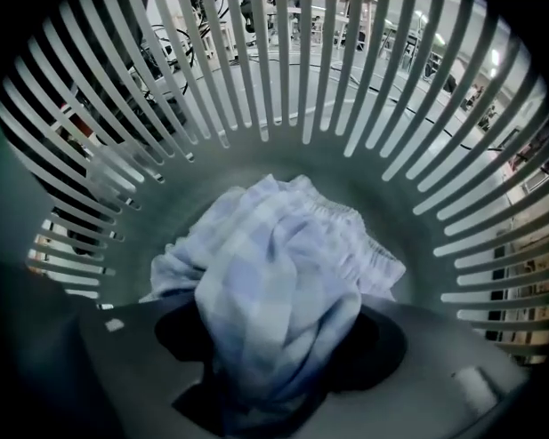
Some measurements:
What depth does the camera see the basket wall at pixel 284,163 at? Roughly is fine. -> 15 cm
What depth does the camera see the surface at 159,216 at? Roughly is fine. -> 13 cm
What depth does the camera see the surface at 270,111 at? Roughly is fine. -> 10 cm
